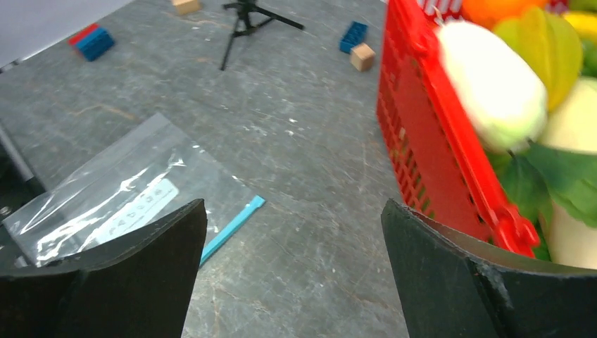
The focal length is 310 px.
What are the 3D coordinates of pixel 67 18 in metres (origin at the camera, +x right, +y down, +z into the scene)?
(-0.499, -0.330, 0.657)

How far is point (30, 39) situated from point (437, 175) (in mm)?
829

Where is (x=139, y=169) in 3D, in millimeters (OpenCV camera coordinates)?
(-248, -1, 475)

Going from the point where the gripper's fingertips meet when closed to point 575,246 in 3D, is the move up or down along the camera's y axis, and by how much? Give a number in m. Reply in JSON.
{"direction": "down", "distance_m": 0.033}

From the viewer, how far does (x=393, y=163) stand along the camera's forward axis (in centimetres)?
44.0

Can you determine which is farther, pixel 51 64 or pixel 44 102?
pixel 51 64

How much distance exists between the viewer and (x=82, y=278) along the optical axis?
6.3 cm

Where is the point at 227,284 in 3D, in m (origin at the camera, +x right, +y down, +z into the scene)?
(-0.089, 0.148, 0.391)

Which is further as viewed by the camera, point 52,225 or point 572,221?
point 52,225

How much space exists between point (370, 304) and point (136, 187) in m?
0.373

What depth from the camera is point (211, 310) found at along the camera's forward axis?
37.8 centimetres

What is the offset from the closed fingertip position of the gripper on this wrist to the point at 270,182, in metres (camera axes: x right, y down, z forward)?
(-0.038, 0.002, 0.305)

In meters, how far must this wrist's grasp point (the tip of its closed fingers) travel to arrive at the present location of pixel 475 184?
0.125

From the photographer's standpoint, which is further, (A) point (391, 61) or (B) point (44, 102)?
(B) point (44, 102)

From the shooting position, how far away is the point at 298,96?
528mm

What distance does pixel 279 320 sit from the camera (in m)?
0.369

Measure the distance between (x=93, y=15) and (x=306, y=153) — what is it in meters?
0.598

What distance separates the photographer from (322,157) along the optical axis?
47.1 cm

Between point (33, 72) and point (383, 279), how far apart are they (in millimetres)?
731

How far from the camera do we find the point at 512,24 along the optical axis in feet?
0.860

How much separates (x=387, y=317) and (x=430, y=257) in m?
0.317

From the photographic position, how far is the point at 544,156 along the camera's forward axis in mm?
180

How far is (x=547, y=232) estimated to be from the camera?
20.8 centimetres

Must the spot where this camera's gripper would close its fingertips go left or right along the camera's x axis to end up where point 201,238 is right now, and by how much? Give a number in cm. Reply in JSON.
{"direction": "left", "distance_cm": 4.3}

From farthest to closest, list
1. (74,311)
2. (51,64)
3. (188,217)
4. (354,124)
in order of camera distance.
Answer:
1. (51,64)
2. (354,124)
3. (188,217)
4. (74,311)

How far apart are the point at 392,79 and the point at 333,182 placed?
16.4 centimetres

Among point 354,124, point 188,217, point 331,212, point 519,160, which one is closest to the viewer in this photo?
point 188,217
